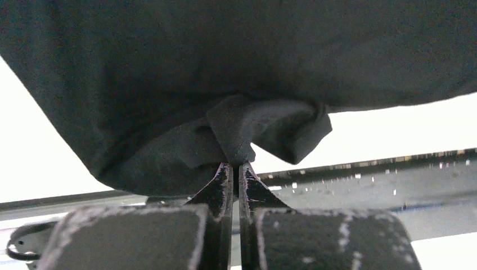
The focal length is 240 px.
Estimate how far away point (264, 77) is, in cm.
23.5
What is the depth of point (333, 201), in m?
0.299
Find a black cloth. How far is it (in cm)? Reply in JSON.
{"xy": [164, 81], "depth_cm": 23.0}
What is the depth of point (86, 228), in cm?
3.3
